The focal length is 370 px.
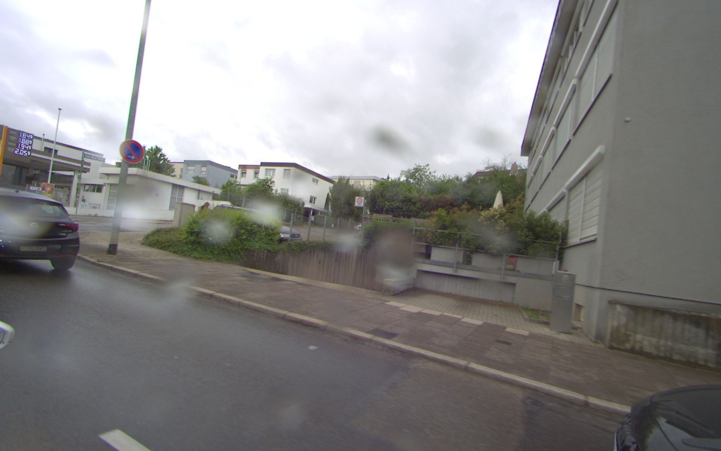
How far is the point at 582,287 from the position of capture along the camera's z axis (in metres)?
8.29

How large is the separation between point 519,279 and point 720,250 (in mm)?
4910

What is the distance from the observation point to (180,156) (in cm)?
1029

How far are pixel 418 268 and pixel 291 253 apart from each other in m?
4.96

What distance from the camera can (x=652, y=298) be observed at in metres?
6.59

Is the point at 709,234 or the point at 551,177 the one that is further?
the point at 551,177

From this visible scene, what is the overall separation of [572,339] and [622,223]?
2.24 meters

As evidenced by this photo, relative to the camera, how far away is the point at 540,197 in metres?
18.2

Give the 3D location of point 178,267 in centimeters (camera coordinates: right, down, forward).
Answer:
(-463, 78, 934)

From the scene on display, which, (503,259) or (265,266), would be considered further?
(265,266)

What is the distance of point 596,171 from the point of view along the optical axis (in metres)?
8.13

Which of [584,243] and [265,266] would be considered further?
[265,266]

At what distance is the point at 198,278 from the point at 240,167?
178 feet

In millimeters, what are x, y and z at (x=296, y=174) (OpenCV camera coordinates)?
(-9378, -8382, 52803)

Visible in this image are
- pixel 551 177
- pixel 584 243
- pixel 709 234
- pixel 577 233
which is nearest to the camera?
pixel 709 234

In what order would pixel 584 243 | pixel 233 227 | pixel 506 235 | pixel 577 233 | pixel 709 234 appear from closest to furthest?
pixel 709 234 < pixel 584 243 < pixel 577 233 < pixel 506 235 < pixel 233 227

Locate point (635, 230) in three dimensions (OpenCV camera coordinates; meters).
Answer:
(4.94, -0.08, 6.70)

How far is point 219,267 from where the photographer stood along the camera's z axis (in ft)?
33.6

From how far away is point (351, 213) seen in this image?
174 ft

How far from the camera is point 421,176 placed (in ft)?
221

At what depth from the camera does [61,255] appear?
655 centimetres

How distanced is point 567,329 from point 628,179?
9.67 ft

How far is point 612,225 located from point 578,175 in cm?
289
